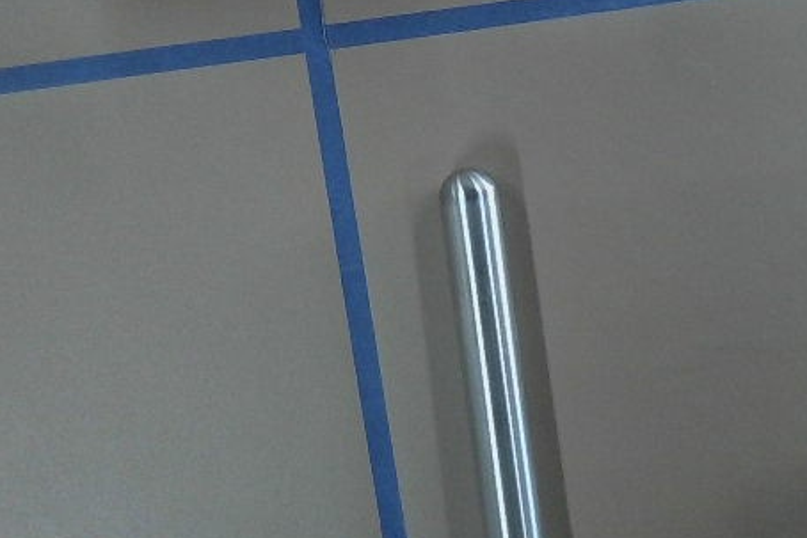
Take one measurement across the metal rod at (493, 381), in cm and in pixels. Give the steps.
Physical span: about 2.1 cm
Edge pixels: (468, 385), (519, 378)
Span in the image = sqrt((519 - 468)^2 + (385 - 378)^2) = 51 px
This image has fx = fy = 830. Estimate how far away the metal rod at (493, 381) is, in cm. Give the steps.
Distance from the camera = focal length * physical span / span in the image = 830 * 2.1 / 51 = 34.2 cm
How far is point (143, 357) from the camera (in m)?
0.328
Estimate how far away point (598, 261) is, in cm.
34.4
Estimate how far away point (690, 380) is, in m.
0.350
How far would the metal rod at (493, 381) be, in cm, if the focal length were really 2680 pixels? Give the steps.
Distance from the camera = focal length * physical span / span in the image = 2680 * 2.1 / 51 = 110.4 cm
